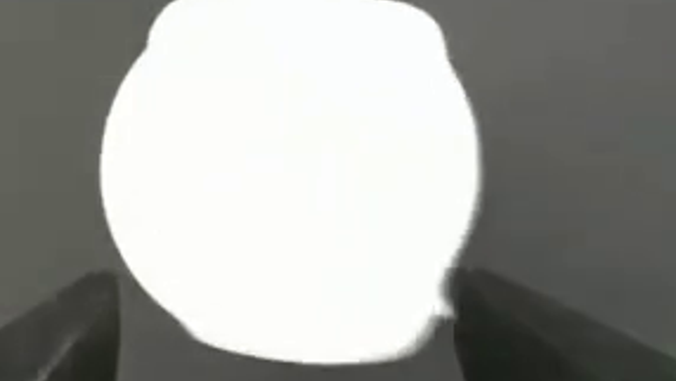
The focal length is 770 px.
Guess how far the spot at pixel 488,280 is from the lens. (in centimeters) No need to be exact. 10 cm
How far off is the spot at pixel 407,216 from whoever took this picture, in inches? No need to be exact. 4 in
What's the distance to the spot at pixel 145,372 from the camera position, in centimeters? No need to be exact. 17 cm
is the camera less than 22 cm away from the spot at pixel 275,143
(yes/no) yes
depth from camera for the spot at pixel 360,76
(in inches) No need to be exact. 4 in
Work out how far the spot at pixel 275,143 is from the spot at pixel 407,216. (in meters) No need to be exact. 0.02 m
